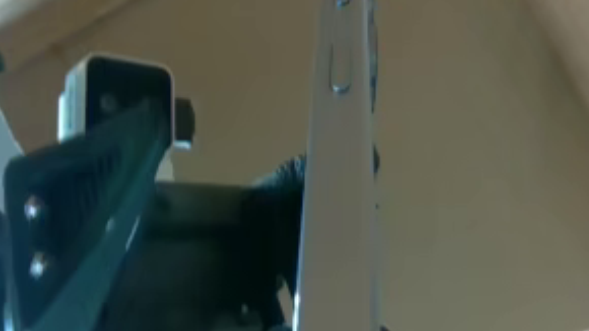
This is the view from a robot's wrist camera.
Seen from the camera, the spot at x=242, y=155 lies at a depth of 0.877 m.
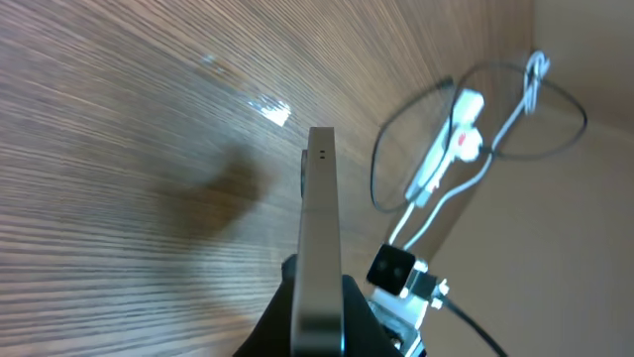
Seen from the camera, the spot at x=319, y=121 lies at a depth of 0.315 m.
